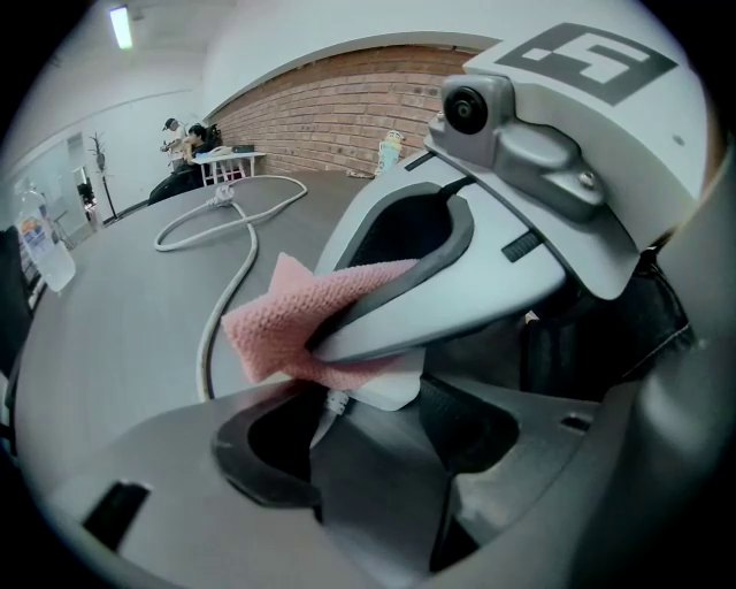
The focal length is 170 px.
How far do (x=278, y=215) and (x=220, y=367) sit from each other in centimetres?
26.3

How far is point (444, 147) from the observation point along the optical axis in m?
0.081

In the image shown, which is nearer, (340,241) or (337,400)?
(337,400)

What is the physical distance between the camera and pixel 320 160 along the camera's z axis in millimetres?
980

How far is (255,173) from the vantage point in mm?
1494

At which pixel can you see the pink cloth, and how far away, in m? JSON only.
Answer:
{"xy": [271, 328], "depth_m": 0.059}

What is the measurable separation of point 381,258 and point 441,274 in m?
0.045

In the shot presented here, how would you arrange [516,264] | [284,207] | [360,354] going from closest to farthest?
[516,264] < [360,354] < [284,207]

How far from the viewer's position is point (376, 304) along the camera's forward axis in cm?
8.0

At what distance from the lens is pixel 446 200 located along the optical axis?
0.083m

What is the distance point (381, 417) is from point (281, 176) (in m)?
0.671

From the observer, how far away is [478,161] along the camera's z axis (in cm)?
6.7

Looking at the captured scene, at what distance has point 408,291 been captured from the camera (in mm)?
74

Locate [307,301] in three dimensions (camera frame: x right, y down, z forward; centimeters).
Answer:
(-2.5, 0.4, 6.9)

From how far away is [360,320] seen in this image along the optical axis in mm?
81

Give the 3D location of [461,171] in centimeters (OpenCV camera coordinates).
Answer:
(5.1, -6.5, 7.7)

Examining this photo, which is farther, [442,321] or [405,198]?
[405,198]

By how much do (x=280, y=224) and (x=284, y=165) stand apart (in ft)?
4.802
